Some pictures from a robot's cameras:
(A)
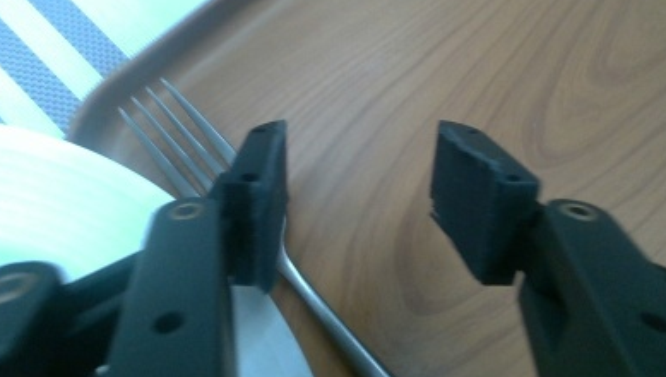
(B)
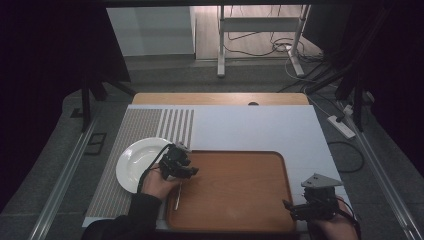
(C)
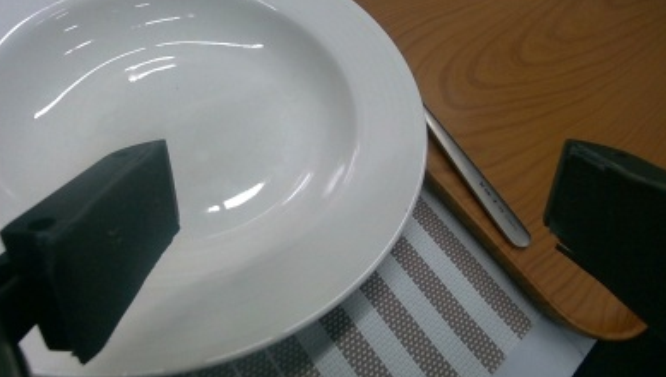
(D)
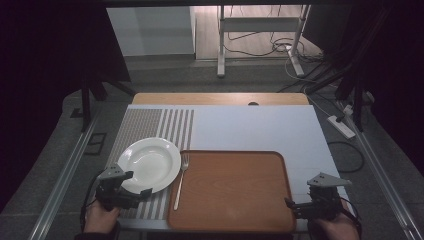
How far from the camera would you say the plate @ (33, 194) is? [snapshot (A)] Around 96 mm.
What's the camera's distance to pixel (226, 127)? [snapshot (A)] The depth is 132 mm.
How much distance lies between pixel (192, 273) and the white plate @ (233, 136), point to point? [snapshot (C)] Just about 72 mm.
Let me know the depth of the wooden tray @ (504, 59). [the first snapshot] Depth: 148 mm.
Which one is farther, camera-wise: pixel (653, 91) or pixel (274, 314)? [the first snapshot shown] Looks like pixel (653, 91).
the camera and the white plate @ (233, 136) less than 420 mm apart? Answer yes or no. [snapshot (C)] Yes
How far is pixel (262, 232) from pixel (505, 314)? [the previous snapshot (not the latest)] The distance is about 116 mm.
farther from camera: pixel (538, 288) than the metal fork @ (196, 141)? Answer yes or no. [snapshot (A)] No
